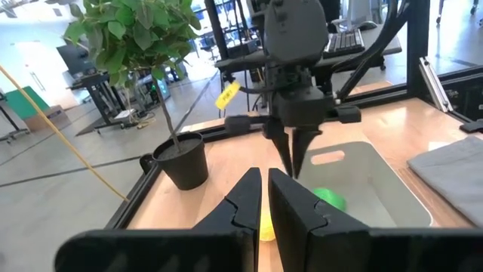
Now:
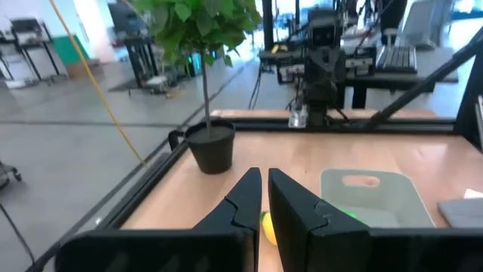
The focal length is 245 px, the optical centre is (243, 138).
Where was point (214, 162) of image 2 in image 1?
[189, 175]
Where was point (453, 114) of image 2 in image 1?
[404, 79]
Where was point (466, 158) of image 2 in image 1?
[424, 115]
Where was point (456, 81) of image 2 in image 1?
[400, 49]
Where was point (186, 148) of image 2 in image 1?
[160, 170]
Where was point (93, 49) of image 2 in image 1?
[51, 97]
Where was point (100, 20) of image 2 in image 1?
[53, 65]
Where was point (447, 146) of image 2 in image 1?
[405, 109]
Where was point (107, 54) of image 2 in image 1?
[67, 98]
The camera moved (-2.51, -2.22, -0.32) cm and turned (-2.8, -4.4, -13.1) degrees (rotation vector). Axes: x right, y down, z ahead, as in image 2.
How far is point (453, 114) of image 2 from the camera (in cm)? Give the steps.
Same point in image 1: (404, 79)
Lens distortion: small
With the camera's turn undone = (404, 79) rotated by (2.8, 4.4, 13.1) degrees = (446, 106)
Shift in y = 106 - 114 = -8 px, too small to triangulate
Depth ≈ 64.5 cm
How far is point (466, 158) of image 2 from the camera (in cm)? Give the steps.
Same point in image 1: (424, 115)
Lens distortion: small
With the camera's turn undone = (424, 115) rotated by (2.8, 4.4, 13.1) degrees = (457, 148)
Shift in y = 148 - 158 = -10 px
Pixels from centre = 148 - 138 = 10 px
Depth = (focal length · move down - pixels from centre · move ahead) / shift = (245 · (-2.22) - 10 · (-0.32)) / (-10) = (-543.9 - (-3.2)) / (-10) = -540.7 / (-10) = 54.1 cm
